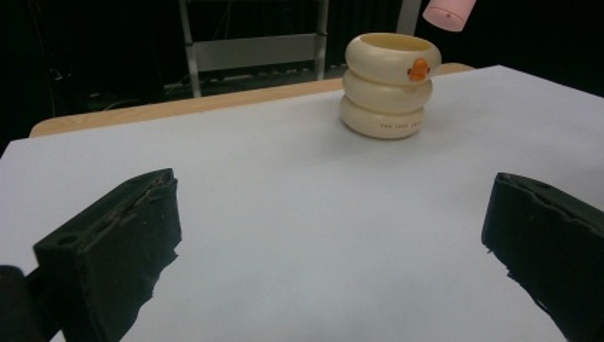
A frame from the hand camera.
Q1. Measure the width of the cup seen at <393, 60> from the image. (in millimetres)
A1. I'd put it at 95 millimetres.

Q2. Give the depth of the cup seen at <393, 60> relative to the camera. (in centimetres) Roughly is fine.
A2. 30 centimetres from the camera.

